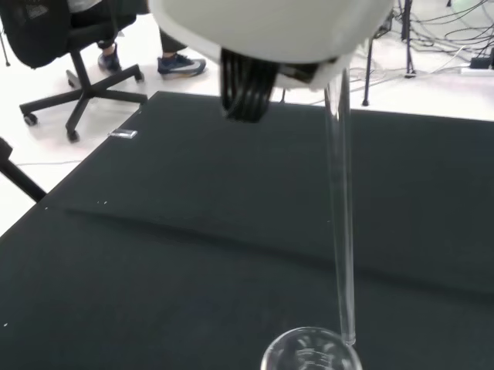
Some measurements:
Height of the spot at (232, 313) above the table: 0.000 m
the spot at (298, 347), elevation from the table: 0.080 m
